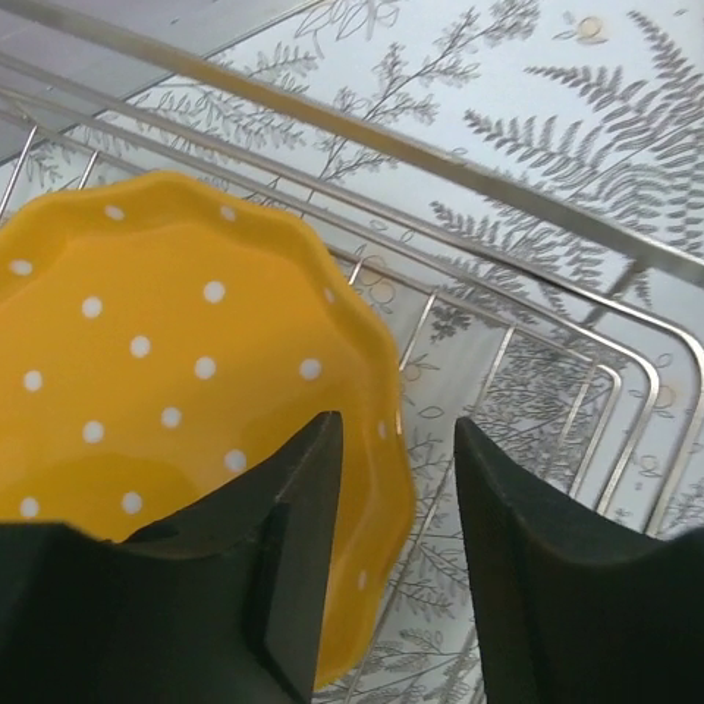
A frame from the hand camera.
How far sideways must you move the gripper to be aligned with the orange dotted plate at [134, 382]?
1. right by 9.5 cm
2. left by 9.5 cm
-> 2
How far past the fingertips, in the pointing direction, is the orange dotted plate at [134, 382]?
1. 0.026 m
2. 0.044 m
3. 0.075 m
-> 2
